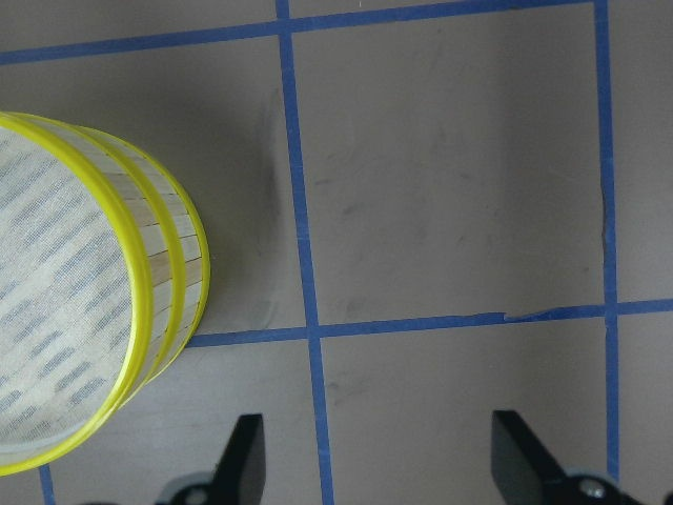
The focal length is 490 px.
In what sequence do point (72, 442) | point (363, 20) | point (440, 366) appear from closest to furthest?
point (72, 442), point (363, 20), point (440, 366)

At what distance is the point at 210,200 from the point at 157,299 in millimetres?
121

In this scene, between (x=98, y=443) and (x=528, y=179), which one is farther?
(x=98, y=443)

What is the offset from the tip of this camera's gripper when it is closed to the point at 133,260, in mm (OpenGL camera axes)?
(-125, 54, -105)

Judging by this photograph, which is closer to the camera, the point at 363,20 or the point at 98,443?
the point at 363,20

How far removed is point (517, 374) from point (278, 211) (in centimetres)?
23.2

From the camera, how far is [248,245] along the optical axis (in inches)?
15.17

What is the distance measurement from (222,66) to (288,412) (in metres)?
0.280

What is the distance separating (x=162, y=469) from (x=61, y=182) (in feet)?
0.844

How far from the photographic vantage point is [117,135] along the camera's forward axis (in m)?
0.378

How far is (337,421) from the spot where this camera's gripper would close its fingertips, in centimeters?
25.5

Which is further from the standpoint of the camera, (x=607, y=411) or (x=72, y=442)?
(x=607, y=411)

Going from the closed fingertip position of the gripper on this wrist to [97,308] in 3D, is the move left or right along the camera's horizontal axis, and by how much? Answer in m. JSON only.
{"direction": "left", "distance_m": 0.164}

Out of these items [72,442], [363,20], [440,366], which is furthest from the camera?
[440,366]

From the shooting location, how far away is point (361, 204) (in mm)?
378

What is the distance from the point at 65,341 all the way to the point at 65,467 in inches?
7.02

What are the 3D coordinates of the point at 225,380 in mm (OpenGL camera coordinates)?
(-96, -108, -400)

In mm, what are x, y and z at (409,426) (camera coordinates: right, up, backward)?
(55, -146, -399)

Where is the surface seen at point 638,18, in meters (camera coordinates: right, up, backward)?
(0.218, 0.170, -0.355)

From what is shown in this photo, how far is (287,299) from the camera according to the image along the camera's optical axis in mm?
390

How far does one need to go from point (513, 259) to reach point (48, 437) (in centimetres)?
34.8

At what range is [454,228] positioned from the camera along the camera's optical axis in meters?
0.378

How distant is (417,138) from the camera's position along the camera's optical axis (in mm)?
371

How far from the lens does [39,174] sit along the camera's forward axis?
29.1cm

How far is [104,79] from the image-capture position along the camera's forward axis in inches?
14.69

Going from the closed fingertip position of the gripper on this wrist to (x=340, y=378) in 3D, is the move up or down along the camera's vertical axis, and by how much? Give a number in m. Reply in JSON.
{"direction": "down", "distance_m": 0.045}

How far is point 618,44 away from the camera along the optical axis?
0.358 m
